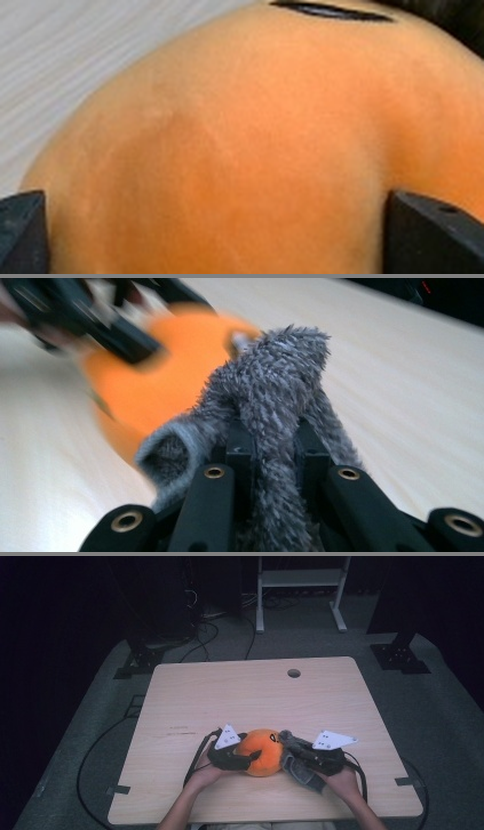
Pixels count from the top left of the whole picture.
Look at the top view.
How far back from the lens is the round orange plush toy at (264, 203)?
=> about 8.8cm
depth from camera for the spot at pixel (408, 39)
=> about 10.9cm
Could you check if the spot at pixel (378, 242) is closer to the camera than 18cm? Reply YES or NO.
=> YES
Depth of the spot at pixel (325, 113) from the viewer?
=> about 9.6cm
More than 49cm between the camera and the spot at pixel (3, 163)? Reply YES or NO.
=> NO
